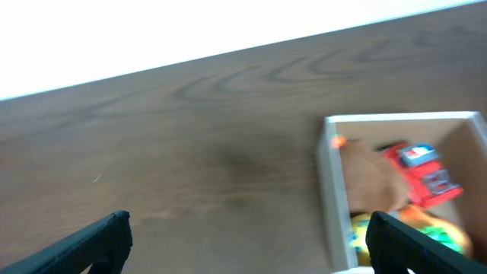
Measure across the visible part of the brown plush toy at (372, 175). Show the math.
Real span ≈ 6.3 cm
Endpoints: (345, 180), (397, 171)
Span in pixels = √((397 - 345)² + (180 - 171)²) = 53 px
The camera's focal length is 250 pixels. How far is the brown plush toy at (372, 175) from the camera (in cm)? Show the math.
Depth = focal length · real span / span in pixels = 250 · 6.3 / 53 = 29.7 cm
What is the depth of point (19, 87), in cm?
55.6
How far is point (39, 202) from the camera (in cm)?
42.1
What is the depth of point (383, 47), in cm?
53.2
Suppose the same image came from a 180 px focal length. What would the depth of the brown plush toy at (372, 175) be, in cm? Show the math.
Depth = focal length · real span / span in pixels = 180 · 6.3 / 53 = 21.4 cm
